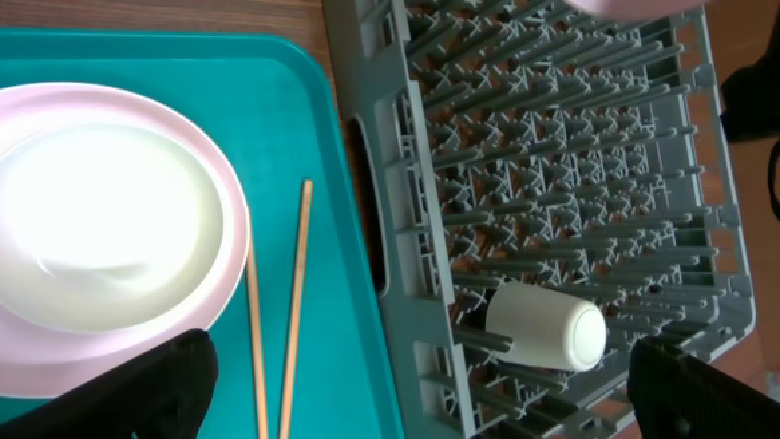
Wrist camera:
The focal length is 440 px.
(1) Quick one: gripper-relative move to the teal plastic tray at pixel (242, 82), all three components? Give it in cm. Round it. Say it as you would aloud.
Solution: left fourteen centimetres, up zero centimetres, forward twenty-seven centimetres
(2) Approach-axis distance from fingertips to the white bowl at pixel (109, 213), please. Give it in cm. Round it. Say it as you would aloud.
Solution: eighteen centimetres
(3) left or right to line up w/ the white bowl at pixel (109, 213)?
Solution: left
